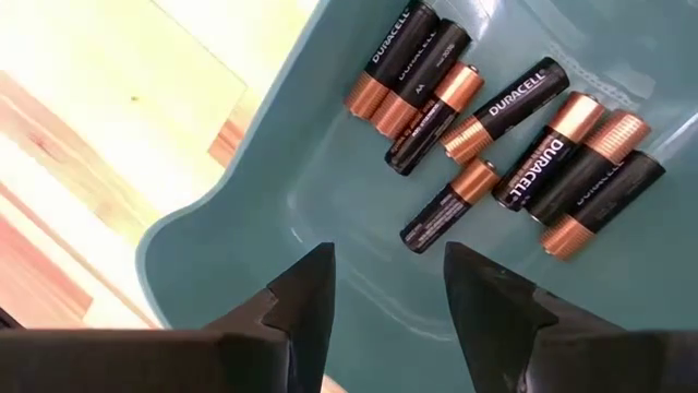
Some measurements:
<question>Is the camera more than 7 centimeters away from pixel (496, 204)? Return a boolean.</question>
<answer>true</answer>
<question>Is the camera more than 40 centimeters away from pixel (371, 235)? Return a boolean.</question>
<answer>false</answer>
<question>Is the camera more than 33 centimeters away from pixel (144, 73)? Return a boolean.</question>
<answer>false</answer>
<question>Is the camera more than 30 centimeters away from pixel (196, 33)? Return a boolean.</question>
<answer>false</answer>
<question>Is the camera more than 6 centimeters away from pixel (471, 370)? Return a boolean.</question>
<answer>true</answer>
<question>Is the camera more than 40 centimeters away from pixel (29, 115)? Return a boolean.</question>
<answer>false</answer>
